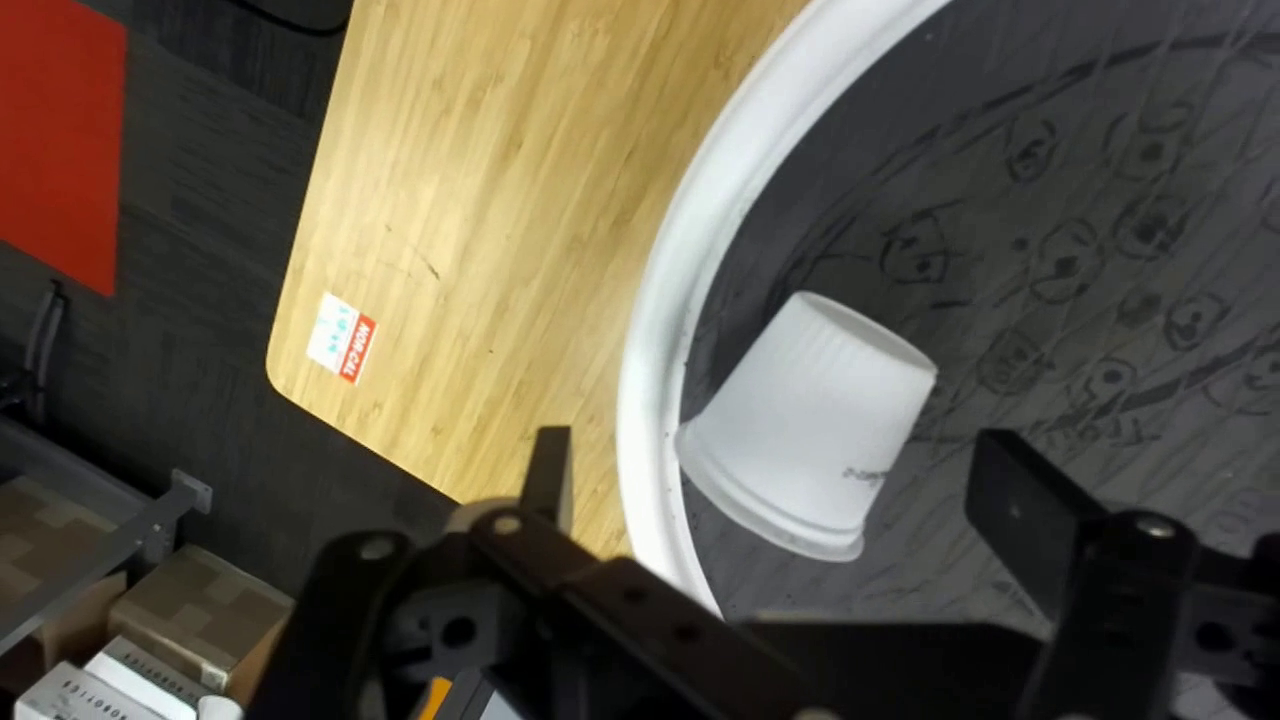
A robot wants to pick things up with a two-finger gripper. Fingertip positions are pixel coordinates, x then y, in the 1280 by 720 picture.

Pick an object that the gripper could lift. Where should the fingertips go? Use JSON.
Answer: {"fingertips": [[654, 452], [973, 339]]}

